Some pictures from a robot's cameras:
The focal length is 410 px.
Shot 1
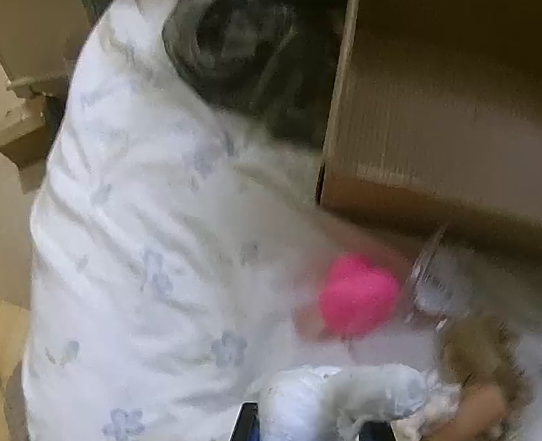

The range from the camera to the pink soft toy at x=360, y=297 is 207 mm.
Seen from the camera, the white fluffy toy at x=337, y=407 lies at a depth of 95 mm.
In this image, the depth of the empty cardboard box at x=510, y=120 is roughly 294 mm.
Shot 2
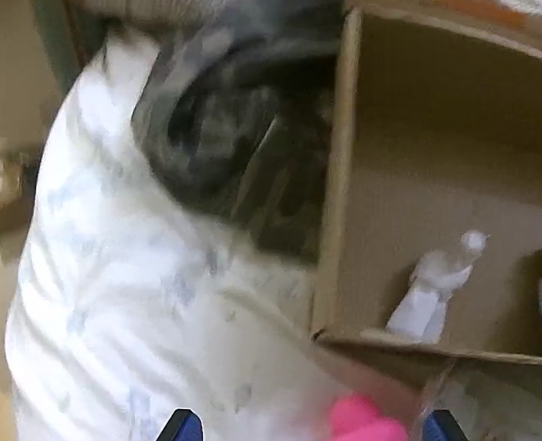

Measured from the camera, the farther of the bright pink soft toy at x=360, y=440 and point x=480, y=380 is point x=480, y=380.
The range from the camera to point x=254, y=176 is 276 mm.
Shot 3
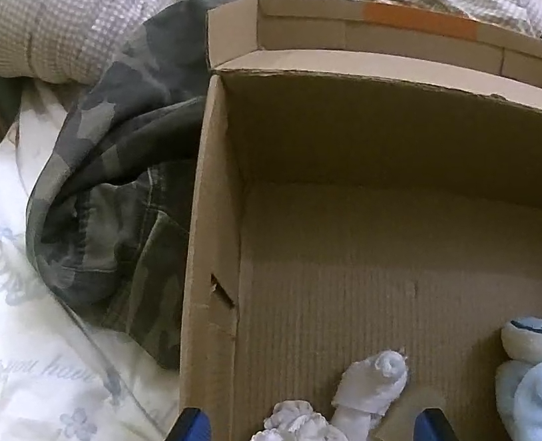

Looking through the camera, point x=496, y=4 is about 354 mm away.
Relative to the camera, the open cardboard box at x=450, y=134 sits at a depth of 192 mm.
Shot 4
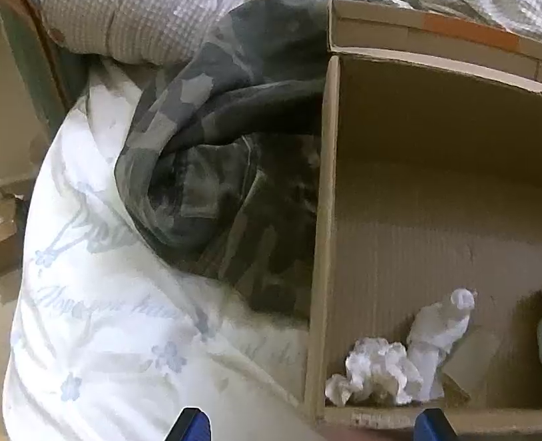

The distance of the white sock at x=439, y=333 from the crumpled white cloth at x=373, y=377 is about 54 mm.
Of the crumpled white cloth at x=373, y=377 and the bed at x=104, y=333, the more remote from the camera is the bed.
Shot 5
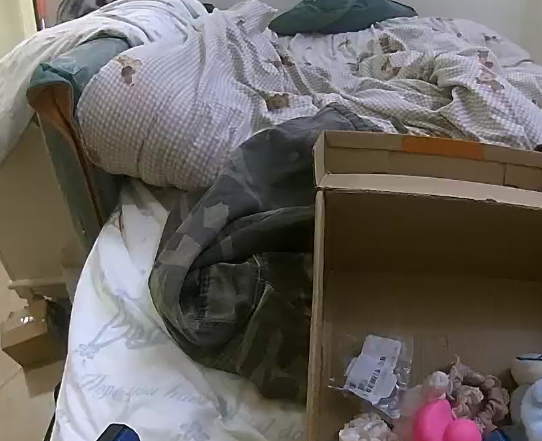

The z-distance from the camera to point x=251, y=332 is 318 mm.
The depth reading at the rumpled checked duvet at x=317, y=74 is 895 mm.
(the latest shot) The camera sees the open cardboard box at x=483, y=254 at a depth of 316 mm.
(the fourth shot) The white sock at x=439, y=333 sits 224 mm from the camera.
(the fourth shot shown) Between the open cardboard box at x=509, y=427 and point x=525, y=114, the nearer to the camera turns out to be the open cardboard box at x=509, y=427.
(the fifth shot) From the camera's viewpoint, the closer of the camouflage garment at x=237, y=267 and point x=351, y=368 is point x=351, y=368.
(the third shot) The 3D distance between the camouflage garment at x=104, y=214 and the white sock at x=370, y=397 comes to 189 mm.
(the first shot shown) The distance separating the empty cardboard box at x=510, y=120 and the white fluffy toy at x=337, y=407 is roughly 301 mm.
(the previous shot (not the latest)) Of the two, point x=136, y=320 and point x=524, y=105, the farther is point x=136, y=320.
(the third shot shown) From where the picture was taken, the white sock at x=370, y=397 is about 190 mm away.
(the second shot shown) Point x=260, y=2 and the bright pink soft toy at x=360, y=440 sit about 360 mm from each other.
